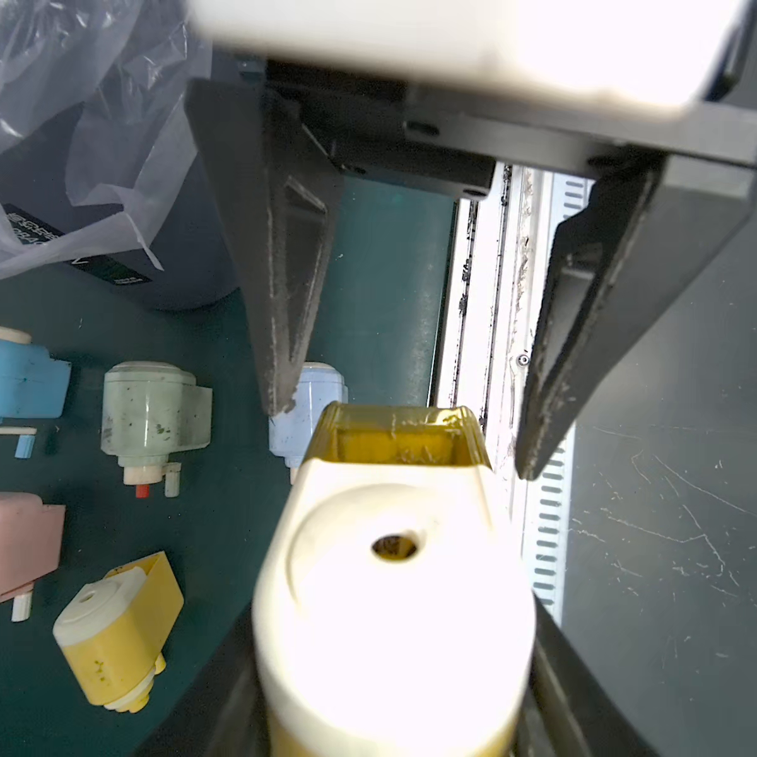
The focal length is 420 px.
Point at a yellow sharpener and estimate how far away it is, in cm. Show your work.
Position in the image: (112, 629)
Edges: (101, 579), (153, 678)
Size in the image = sqrt((153 - 101)^2 + (678 - 579)^2) = 112 px
Physical size: about 7.5 cm
Distance = focal length * physical size / size in the image = 420 * 7.5 / 112 = 28.1 cm
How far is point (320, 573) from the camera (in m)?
0.068
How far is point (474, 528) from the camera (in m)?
0.076
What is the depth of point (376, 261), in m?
0.407
